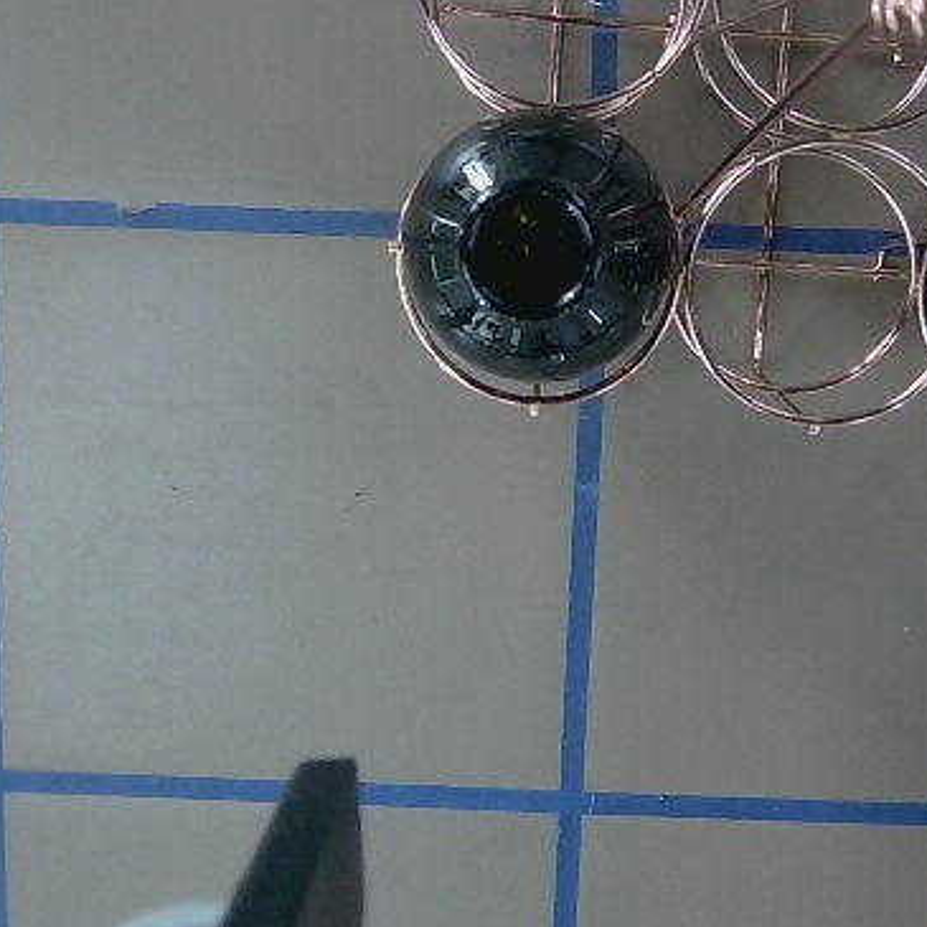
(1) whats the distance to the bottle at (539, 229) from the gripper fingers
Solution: about 0.097 m
